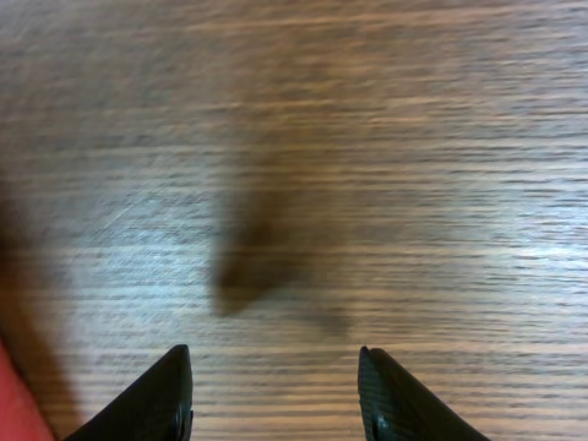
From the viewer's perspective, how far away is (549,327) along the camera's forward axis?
10.0 centimetres

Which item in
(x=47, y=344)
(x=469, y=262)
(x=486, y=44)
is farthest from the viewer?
(x=47, y=344)

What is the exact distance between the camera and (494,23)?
0.225ft

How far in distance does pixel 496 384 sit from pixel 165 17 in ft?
0.397

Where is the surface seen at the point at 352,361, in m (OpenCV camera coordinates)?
(0.016, 0.039, 0.110)

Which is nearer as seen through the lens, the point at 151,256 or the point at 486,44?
the point at 486,44

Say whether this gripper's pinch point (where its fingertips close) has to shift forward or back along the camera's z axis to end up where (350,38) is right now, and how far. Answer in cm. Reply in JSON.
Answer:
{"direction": "back", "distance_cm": 2.4}

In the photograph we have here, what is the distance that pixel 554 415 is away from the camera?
0.116m

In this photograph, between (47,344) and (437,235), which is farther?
(47,344)

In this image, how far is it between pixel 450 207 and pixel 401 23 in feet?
0.126

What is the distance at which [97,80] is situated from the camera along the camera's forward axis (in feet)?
0.254

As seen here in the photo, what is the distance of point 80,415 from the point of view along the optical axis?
131mm

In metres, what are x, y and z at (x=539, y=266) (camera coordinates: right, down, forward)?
(0.056, 0.011, 0.092)

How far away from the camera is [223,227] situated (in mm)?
92

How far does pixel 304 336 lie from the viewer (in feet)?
0.350

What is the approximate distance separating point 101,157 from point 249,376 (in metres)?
0.073

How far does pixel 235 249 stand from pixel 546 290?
0.243 feet

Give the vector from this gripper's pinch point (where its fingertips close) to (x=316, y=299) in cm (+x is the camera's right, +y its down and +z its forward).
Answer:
(0.8, -1.5, 0.6)

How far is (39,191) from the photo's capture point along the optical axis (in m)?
0.090

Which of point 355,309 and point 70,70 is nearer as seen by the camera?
point 70,70

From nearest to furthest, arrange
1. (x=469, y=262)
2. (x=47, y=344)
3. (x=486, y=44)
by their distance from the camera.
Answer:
1. (x=486, y=44)
2. (x=469, y=262)
3. (x=47, y=344)

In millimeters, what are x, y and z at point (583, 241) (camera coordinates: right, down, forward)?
(63, 5, 88)

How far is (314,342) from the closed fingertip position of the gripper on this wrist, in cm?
1.5

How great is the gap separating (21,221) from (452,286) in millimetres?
106

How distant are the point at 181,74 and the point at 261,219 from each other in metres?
0.035

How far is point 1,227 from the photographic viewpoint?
0.315 feet

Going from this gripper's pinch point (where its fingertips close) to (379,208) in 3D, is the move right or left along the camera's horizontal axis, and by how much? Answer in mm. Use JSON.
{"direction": "right", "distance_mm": 21}
